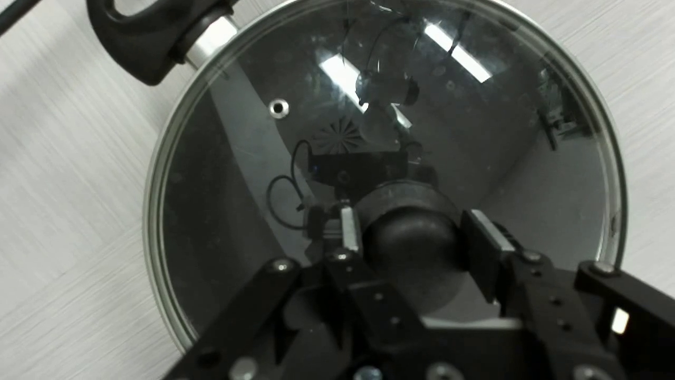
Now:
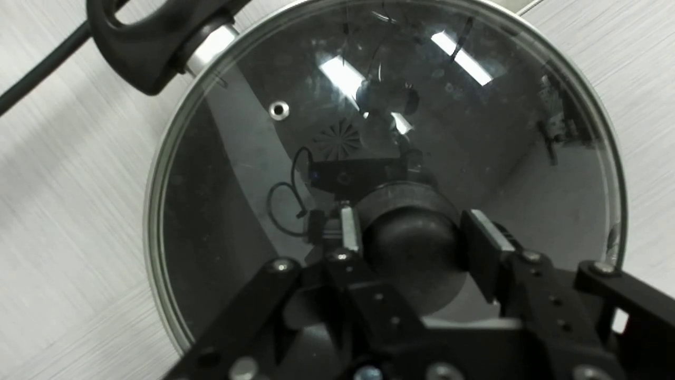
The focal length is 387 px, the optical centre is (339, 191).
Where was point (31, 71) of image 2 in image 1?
out of view
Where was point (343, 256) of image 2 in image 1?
on the gripper
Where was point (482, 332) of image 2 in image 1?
on the gripper
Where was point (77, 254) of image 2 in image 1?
[85, 186]
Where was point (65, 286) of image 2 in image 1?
[74, 218]
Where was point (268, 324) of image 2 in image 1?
on the gripper
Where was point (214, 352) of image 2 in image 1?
on the gripper
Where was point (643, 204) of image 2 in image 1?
[647, 137]
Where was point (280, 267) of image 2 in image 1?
on the gripper
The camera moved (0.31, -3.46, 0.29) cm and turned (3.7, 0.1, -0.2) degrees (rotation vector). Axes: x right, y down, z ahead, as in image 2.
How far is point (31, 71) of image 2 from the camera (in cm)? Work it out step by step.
Same point in image 1: out of view, so can't triangulate
Depth ≈ 23.7 cm
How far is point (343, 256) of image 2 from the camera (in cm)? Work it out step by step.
Same point in image 1: it moves with the camera, so can't triangulate
Depth ≈ 12.4 cm
